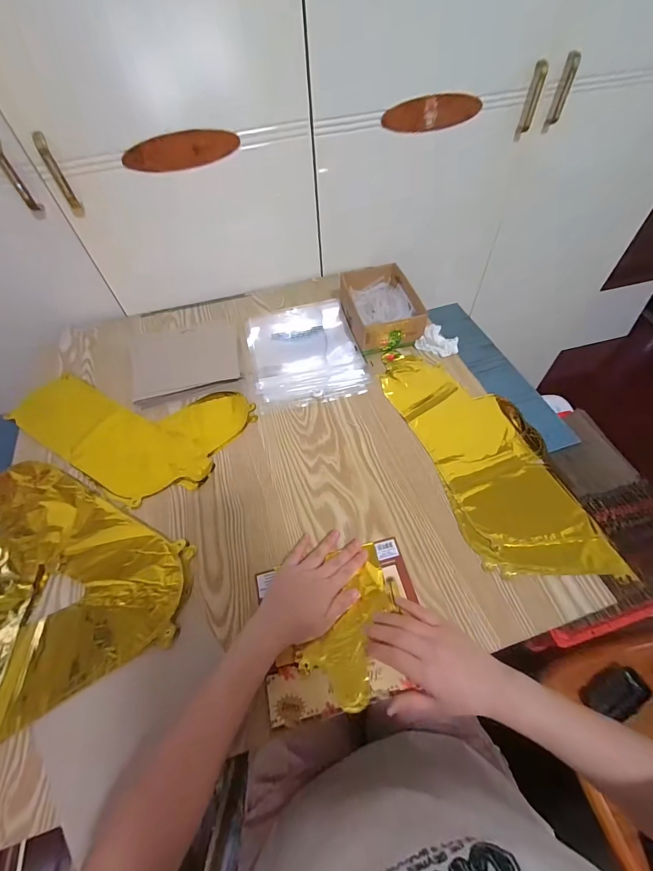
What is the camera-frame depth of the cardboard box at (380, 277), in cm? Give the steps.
Opposite edges: (362, 269), (378, 351)
Real size parallel to the image plane ≈ 16.9 cm
Size in the image = √((378 - 362)² + (351 - 269)²) = 84 px
Focal length ≈ 350 px
Depth = focal length · real size / size in the image = 350 · 16.9 / 84 = 70.4 cm
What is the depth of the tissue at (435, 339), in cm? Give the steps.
Opposite edges: (424, 330), (458, 353)
Real size parallel to the image plane ≈ 7.8 cm
Size in the image = √((458 - 424)² + (353 - 330)²) = 41 px
Depth = focal length · real size / size in the image = 350 · 7.8 / 41 = 66.6 cm
